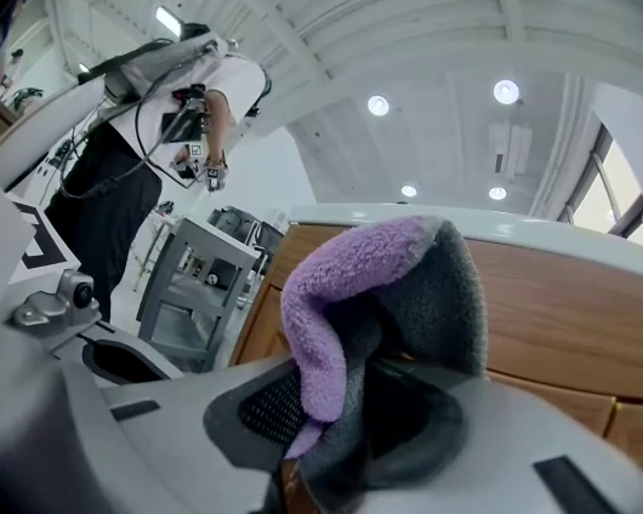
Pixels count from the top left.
Query: Please tell me the depth of the point at (451,321) as seen from the camera.
Result: Approx. 68 millimetres.
Query: Please tell me the depth of the point at (459,193) as seen from the camera.
Result: Approx. 4547 millimetres.
Query: Please tell me the depth of the point at (188,347) as seen from the camera.
Result: Approx. 750 millimetres.
